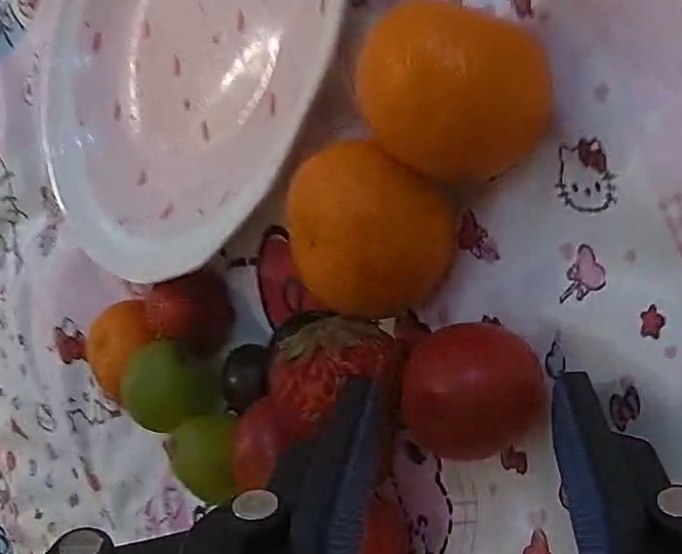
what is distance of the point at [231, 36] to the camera 0.213 m.
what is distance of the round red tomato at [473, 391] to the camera 0.120 m.
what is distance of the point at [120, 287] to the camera 0.255 m.
